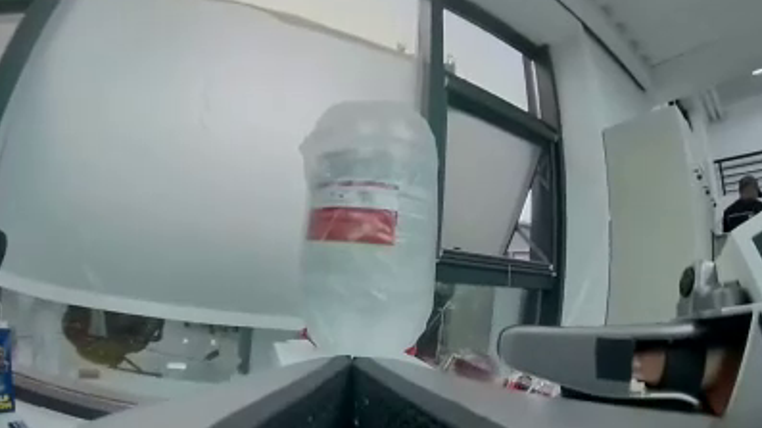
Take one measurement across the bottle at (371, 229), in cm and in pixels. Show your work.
Physical size ≈ 22.5 cm
Opposite edges: (306, 229), (436, 229)
Size in pixels = 436 − 306 = 130 px
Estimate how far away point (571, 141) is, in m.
1.39
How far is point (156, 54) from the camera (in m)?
0.85
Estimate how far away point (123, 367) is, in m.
0.76
